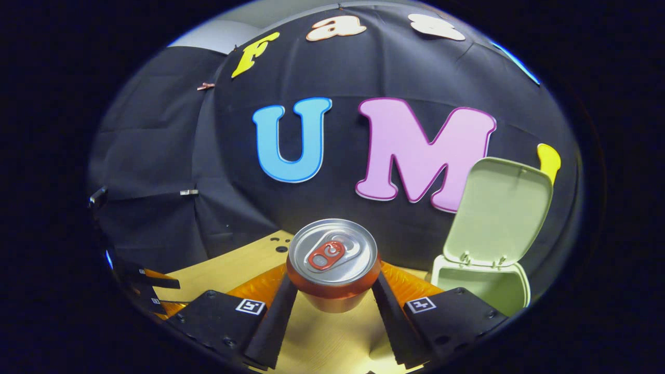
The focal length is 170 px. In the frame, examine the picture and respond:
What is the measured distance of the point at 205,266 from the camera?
18.90 inches

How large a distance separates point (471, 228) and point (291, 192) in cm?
54.8

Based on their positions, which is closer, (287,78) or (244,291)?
(244,291)

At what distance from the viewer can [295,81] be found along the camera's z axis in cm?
41.8

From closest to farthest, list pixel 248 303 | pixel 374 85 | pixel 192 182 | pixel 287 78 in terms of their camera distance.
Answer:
pixel 248 303 < pixel 374 85 < pixel 287 78 < pixel 192 182

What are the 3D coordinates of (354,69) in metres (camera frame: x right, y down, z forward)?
(0.059, -0.384, 0.337)

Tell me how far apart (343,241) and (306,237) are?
0.023 m

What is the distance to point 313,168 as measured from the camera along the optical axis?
0.507m

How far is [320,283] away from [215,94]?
32.50 inches

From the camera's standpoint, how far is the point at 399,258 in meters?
0.526

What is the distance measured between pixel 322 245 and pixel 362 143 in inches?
14.85

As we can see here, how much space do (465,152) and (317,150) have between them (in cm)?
40.3

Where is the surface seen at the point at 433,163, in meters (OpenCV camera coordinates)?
(0.240, -0.078, 0.340)

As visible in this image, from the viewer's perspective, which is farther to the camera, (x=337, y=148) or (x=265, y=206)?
(x=265, y=206)

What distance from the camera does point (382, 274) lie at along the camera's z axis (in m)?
0.110

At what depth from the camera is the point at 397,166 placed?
0.392 metres

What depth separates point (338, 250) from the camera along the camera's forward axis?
90 millimetres

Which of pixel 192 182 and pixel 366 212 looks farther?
pixel 192 182

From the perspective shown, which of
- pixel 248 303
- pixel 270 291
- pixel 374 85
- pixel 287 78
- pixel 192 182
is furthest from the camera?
pixel 192 182

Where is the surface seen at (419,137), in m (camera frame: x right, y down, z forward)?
(0.203, -0.147, 0.336)

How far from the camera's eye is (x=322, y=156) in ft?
1.575

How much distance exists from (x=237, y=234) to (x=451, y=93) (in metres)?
1.158

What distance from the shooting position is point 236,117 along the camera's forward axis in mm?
528
